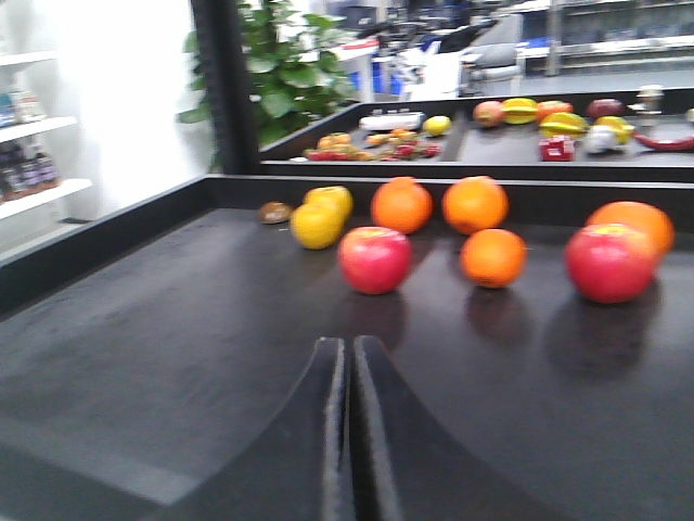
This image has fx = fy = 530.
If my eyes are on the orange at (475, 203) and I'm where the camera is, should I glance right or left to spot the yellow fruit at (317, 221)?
left
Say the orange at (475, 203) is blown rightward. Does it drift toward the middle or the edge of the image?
the edge
